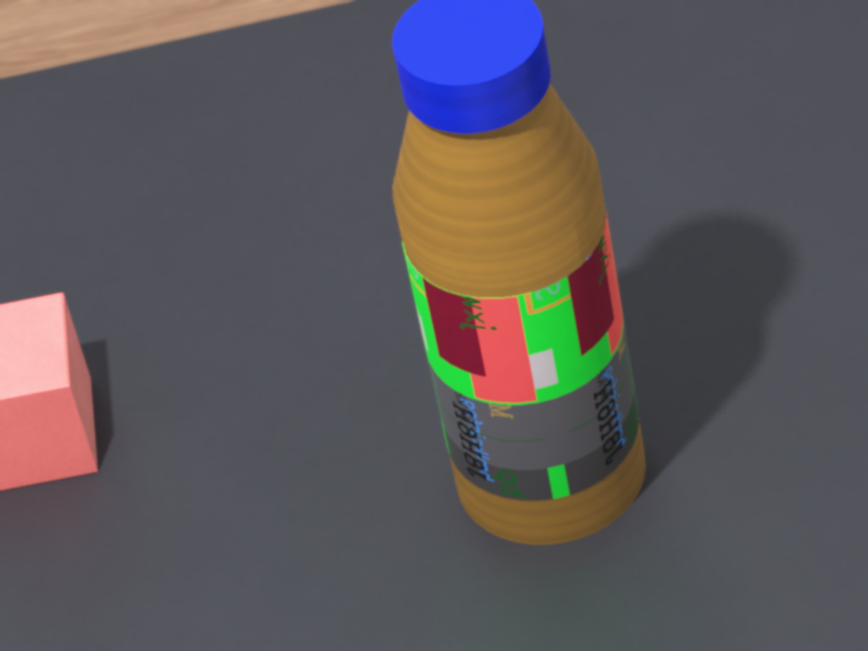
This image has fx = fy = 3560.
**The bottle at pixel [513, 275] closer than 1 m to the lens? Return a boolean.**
True

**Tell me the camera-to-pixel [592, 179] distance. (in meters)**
0.727

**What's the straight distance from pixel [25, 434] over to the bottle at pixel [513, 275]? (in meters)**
0.142

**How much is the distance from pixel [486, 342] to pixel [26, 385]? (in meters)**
0.119

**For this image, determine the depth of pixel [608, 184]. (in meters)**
0.860

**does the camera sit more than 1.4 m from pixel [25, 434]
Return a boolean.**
False

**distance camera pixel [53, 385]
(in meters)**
0.799

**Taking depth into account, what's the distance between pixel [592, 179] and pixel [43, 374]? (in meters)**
0.147

